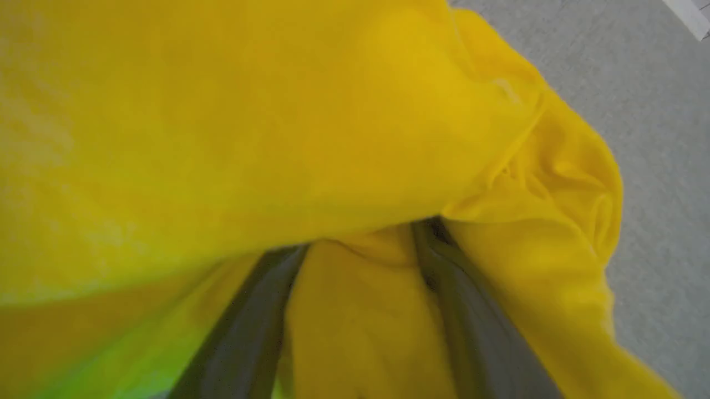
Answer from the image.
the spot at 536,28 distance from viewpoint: 0.116 metres
